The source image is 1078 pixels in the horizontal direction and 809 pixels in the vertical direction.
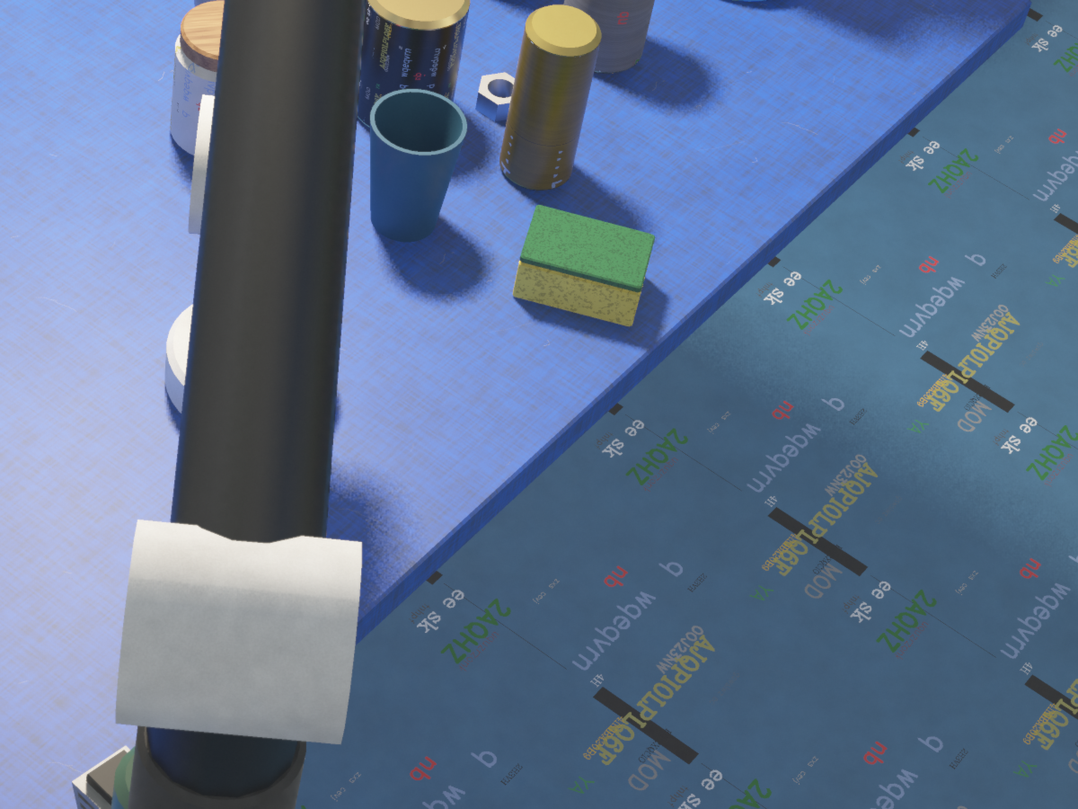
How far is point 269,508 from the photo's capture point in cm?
105.9

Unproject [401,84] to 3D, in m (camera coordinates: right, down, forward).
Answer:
(-0.097, -0.226, 1.865)

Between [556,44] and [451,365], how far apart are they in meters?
0.23

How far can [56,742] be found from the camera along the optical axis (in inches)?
59.84

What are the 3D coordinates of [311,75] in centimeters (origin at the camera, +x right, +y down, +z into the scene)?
(-10.0, -14.4, 115.4)

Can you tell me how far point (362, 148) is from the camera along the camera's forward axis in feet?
6.22

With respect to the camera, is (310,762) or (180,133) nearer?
(180,133)

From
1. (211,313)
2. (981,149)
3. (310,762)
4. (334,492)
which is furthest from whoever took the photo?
(981,149)

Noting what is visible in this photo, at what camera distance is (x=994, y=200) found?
10.952 feet

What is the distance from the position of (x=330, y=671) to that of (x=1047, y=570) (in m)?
2.01

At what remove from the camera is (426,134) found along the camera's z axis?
1.83 metres

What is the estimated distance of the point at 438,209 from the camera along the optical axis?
1.83 metres

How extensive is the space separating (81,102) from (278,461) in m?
0.88

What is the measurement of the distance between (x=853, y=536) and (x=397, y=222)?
1220 mm

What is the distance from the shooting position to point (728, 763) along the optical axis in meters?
2.69

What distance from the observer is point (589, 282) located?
1792 mm

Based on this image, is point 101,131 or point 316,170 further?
point 101,131
